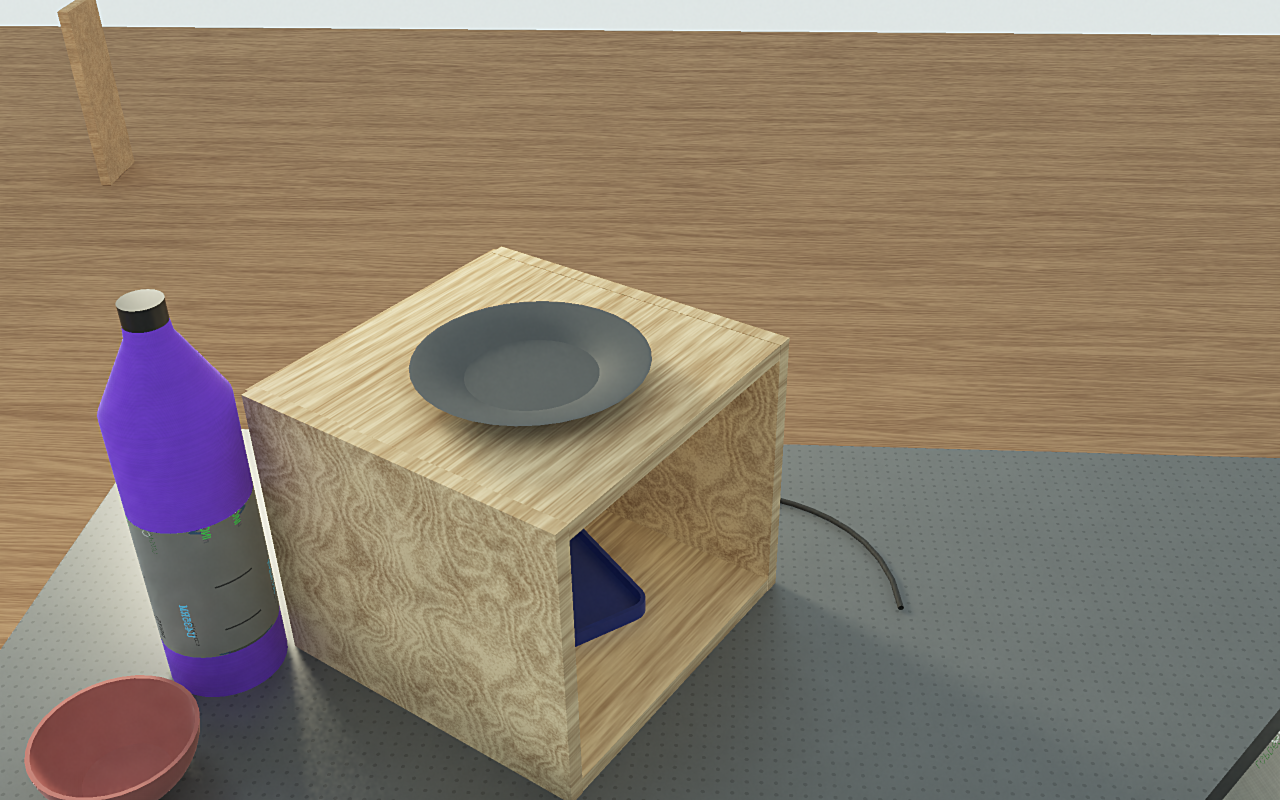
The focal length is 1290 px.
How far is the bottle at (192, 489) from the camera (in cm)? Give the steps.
Actual size ≈ 8.5 cm
Opposite edges: (124, 509), (250, 473)
Apparent size = √((250 - 124)² + (509 - 473)²) = 131 px
Distance = focal length · actual size / apparent size = 1290 · 8.5 / 131 = 83.7 cm
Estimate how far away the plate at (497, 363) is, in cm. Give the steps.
Actual size ≈ 16.4 cm
Opposite edges: (410, 363), (650, 363)
Apparent size = 650 - 410 = 240 px
Distance = focal length · actual size / apparent size = 1290 · 16.4 / 240 = 88.1 cm
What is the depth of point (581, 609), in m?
1.014
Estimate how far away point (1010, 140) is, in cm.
421.6
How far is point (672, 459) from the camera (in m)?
1.047
